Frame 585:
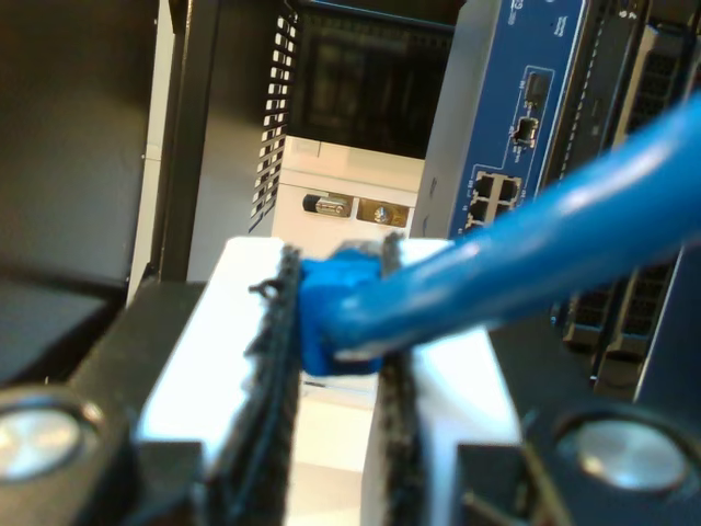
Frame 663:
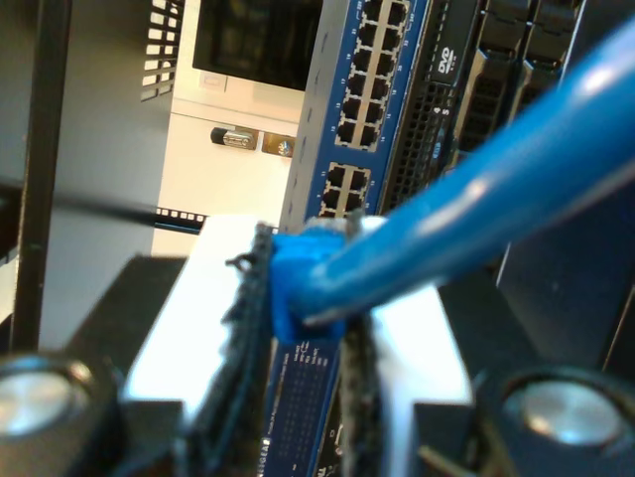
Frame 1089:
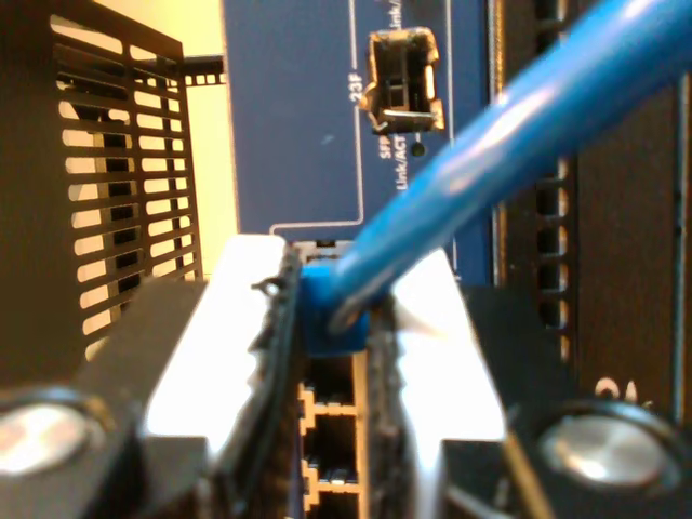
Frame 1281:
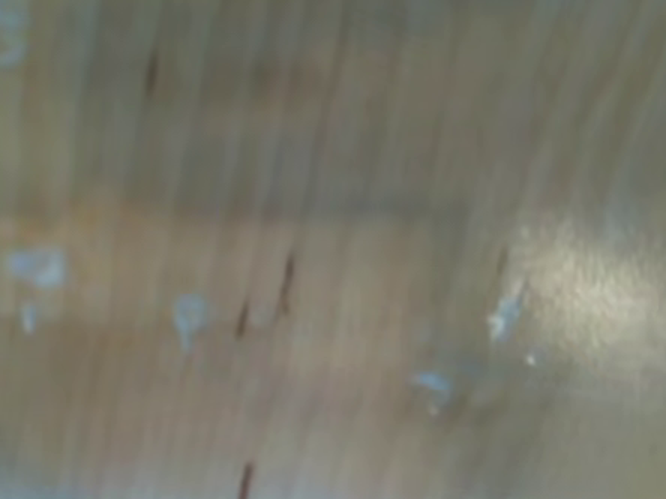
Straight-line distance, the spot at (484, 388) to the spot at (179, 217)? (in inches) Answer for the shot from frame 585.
Approximately 13.7 inches

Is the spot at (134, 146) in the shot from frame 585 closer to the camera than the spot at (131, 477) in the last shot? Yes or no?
No

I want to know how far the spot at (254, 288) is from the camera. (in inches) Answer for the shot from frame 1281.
Approximately 4.7 inches

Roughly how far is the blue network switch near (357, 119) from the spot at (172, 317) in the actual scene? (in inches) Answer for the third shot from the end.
Approximately 11.7 inches

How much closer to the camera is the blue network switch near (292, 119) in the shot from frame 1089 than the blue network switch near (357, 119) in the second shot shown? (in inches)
9.8 inches

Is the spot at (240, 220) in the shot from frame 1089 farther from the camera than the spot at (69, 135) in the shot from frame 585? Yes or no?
No

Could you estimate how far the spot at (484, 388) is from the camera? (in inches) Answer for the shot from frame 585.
Approximately 2.9 inches

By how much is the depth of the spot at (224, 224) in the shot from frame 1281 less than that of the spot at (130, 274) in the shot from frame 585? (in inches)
35.3 inches

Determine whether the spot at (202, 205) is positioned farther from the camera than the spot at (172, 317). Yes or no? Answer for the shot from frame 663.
Yes

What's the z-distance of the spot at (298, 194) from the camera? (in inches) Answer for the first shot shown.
Approximately 123.7 inches

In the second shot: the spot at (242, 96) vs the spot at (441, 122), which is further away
The spot at (242, 96)

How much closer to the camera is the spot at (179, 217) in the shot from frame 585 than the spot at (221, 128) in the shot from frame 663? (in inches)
103.5 inches

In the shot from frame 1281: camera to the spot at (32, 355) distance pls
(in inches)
Approximately 4.8 inches

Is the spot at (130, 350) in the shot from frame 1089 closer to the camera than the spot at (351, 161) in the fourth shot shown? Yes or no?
Yes

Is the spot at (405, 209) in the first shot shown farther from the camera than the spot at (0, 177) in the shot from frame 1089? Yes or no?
Yes

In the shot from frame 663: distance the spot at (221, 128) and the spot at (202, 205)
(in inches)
Approximately 15.6 inches

